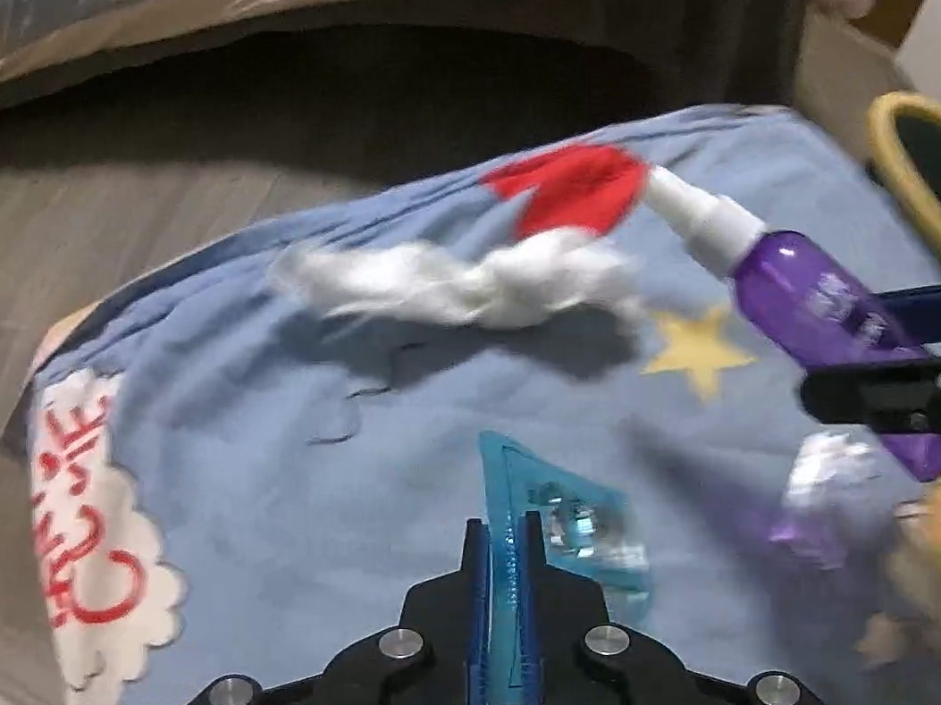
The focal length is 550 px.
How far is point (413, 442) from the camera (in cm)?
21.3
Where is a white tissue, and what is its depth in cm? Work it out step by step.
Pixel: (552, 271)
Endpoints: (291, 294), (633, 272)
Size in pixels = √((633 - 291)² + (294 - 272)²) = 343 px
Real size ≈ 13.9 cm
Distance from the camera = focal length × real size / size in pixels = 550 × 13.9 / 343 = 22.3 cm
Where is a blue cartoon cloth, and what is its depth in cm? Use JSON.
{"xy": [294, 541], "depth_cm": 18.9}
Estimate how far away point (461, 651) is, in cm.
7.8
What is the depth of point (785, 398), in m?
0.234
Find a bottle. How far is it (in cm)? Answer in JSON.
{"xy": [816, 311], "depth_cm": 13.2}
